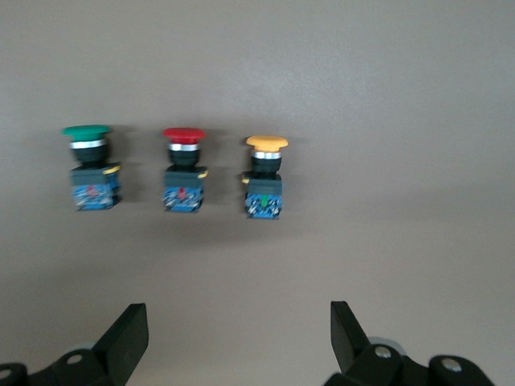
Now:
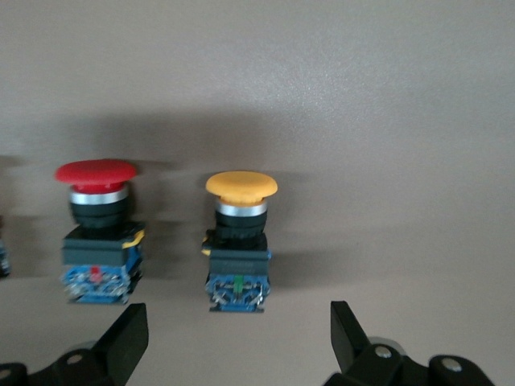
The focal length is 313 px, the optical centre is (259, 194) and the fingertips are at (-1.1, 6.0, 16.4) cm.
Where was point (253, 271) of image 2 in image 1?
[273, 192]
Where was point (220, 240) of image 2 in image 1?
[254, 173]
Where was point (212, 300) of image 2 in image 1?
[248, 212]
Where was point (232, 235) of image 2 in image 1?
[261, 170]
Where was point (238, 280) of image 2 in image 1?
[264, 198]
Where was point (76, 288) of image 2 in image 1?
[170, 201]
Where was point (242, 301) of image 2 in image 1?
[266, 212]
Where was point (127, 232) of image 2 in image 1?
[198, 170]
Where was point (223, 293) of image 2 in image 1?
[255, 206]
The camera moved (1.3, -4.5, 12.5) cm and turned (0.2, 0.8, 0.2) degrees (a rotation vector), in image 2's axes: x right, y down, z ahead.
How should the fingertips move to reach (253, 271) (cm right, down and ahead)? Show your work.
Match in image 1: (273, 192)
Lens distortion: small
With the camera's turn undone = (273, 192) rotated by (-0.2, -0.8, -0.2) degrees = (269, 193)
Parallax in y = 193 - 271 = -78 px
Pixels from centre = 193 - 194 = -1 px
Depth = (focal length * move down - pixels from centre * move ahead) / parallax = (313 * (-4.5) - (-1) * 12.5) / (-78) = (-1408.5 - (-12.5)) / (-78) = -1396 / (-78) = 17.9 cm
Right of the camera = (x - centre x) * depth / focal length = (253 - 259) * 17.9 / 313 = -0.3 cm
Down from the camera = (y - centre y) * depth / focal length = (271 - 194) * 17.9 / 313 = 4.4 cm
Offset = (right, down, depth) - fingertips = (-0.3, 4.4, 17.9) - (-1.1, 6.0, 16.4) = (0.8, -1.6, 1.5) cm
If I closed now, would that point be between the fingertips? no
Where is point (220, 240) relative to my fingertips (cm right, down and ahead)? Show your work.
Match in image 1: (254, 173)
Lens distortion: small
With the camera's turn undone = (254, 173) rotated by (-0.2, -0.8, -0.2) degrees = (250, 174)
Parallax in y = 174 - 240 = -66 px
Pixels from centre = 174 - 194 = -20 px
Depth = (focal length * move down - pixels from centre * move ahead) / parallax = (313 * (-4.5) - (-20) * 12.5) / (-66) = (-1408.5 - (-250)) / (-66) = -1158.5 / (-66) = 17.6 cm
Right of the camera = (x - centre x) * depth / focal length = (220 - 259) * 17.6 / 313 = -2.2 cm
Down from the camera = (y - centre y) * depth / focal length = (240 - 194) * 17.6 / 313 = 2.6 cm
Offset = (right, down, depth) - fingertips = (-2.2, 2.6, 17.6) - (-1.1, 6.0, 16.4) = (-1.1, -3.4, 1.2) cm
If I closed now, would that point be between the fingertips? no
